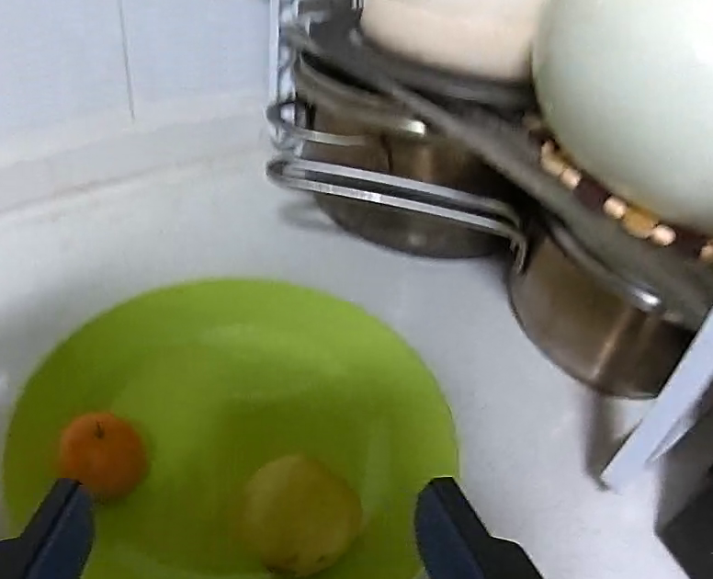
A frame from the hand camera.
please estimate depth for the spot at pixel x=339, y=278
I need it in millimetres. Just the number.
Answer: 379
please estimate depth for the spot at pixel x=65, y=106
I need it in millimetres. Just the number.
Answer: 394
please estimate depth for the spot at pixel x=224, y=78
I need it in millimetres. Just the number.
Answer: 459
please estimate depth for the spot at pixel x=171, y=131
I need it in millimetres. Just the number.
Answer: 445
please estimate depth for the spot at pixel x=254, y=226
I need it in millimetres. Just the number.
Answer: 415
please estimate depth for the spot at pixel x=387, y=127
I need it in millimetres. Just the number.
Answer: 333
